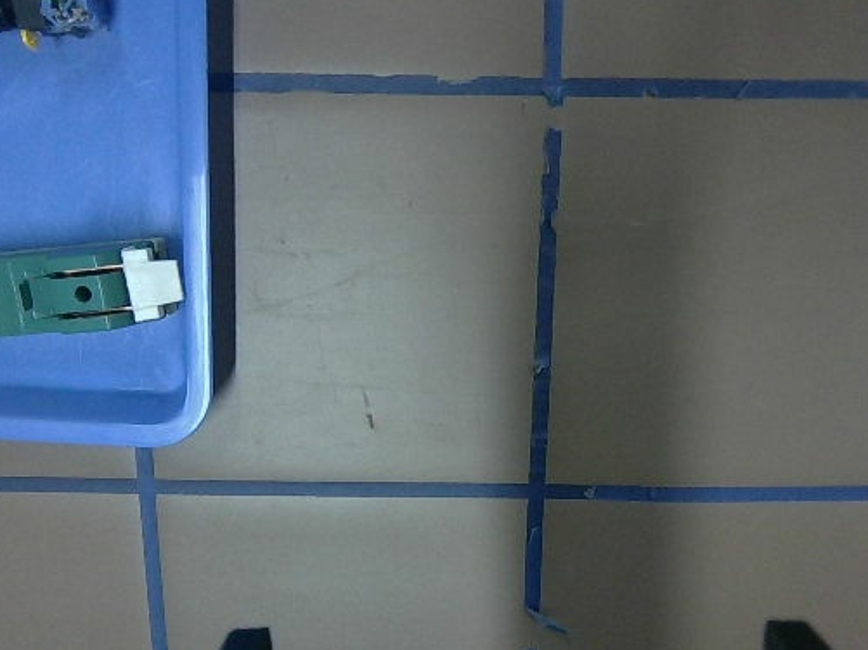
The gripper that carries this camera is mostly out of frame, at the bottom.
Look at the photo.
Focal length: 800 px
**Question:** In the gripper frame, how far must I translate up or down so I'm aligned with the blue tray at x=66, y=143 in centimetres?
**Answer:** up 14.1 cm

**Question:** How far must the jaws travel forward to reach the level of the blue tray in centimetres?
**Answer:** about 30.0 cm

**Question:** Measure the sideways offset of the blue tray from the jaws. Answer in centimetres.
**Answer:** left 22.7 cm

